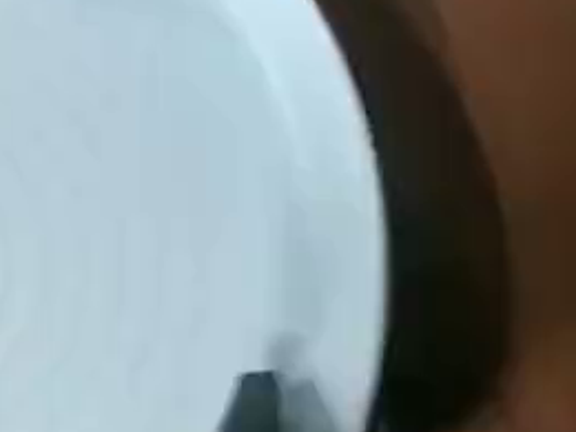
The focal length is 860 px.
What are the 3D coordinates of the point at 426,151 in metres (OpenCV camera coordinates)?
(0.027, -0.012, 0.164)

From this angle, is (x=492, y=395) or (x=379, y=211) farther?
(x=492, y=395)

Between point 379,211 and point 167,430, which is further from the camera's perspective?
point 167,430

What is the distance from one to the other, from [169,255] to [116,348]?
0.068 ft

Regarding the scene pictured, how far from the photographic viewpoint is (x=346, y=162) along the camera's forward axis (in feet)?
0.490

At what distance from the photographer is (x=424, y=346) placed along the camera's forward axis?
167 mm

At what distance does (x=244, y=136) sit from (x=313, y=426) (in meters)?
0.053

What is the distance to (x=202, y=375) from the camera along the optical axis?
0.169m

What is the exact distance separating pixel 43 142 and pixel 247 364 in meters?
0.057

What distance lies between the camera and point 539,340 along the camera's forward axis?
0.165 metres

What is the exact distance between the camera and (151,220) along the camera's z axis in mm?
169

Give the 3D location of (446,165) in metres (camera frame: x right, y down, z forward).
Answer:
(0.031, -0.010, 0.164)

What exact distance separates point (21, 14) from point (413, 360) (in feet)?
0.328

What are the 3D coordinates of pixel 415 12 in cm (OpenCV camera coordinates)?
(2.5, -3.9, 16.2)

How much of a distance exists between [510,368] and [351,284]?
0.039 metres

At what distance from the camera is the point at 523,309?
165mm

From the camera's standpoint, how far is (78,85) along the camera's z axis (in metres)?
0.167

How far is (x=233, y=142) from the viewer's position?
6.42 inches

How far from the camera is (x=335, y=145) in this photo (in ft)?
0.495

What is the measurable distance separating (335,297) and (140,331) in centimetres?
4.1
